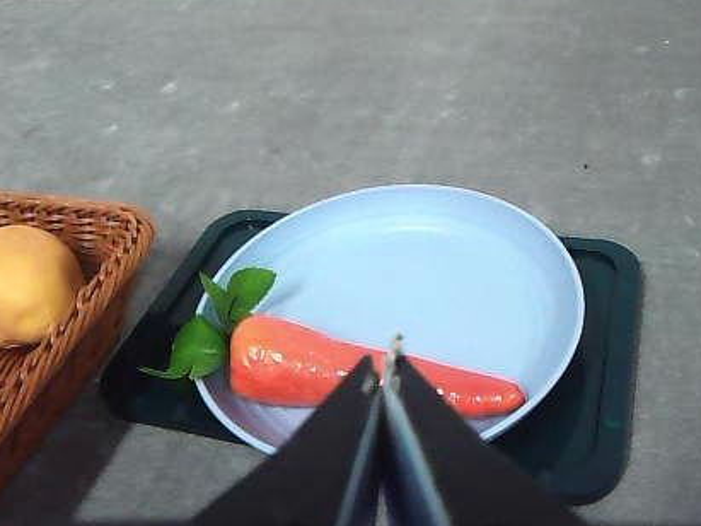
Tell which is farther away: the surface at [435, 16] or the surface at [219, 246].
the surface at [435, 16]
So how far away from us is the surface at [236, 132] in this picture?
approximately 23.9 inches
Is the surface at [222, 2] or is the surface at [347, 415] the farther one from the camera?
the surface at [222, 2]
Give an estimate of the distance between the surface at [347, 415] and the surface at [597, 55].
approximately 22.0 inches
Please report the distance between the lens and the surface at [597, 55].
approximately 23.4 inches
What distance is the surface at [215, 212] from the camera at?
approximately 20.8 inches
